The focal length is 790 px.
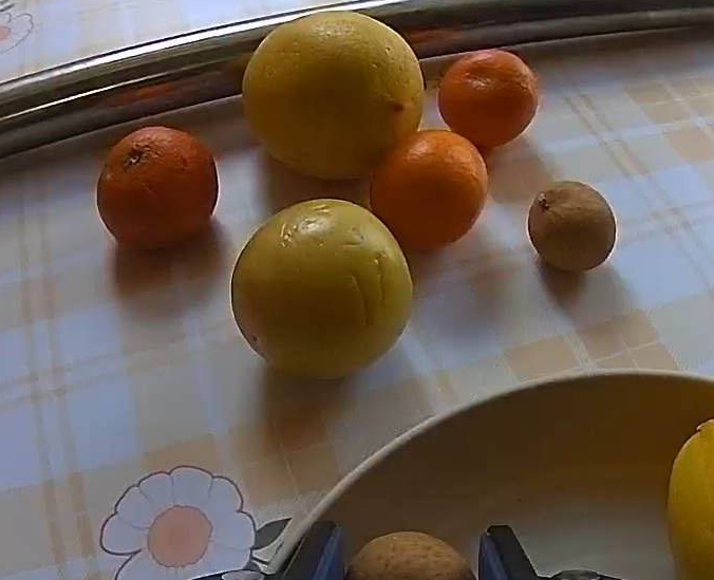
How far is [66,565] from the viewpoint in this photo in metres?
0.184

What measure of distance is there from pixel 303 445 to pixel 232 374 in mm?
31

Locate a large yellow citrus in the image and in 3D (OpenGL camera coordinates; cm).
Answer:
(333, 93), at (-0.8, 6.0, -23.6)

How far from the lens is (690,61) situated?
0.326 m

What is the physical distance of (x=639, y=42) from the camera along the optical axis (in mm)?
333

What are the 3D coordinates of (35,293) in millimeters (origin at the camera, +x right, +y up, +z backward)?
(-104, 0, -240)

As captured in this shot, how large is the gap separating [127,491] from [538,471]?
0.107 m

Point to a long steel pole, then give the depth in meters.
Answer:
[19,91], 0.265 meters

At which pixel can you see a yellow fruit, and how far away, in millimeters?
(320, 288), 194 millimeters

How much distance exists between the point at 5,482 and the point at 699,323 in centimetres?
21.3

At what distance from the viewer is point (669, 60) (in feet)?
1.068

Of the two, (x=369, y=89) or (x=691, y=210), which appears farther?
(x=691, y=210)

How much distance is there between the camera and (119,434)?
20.9 centimetres

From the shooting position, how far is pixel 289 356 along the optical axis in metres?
0.200

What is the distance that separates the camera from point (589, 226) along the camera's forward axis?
0.762 ft

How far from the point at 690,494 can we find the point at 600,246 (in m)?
0.099

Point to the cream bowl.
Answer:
(558, 429)

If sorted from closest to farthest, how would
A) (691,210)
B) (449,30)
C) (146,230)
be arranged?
(146,230), (691,210), (449,30)

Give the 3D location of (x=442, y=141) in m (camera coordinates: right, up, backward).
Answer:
(0.025, 0.045, -0.236)

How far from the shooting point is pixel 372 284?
199 mm

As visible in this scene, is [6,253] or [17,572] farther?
[6,253]
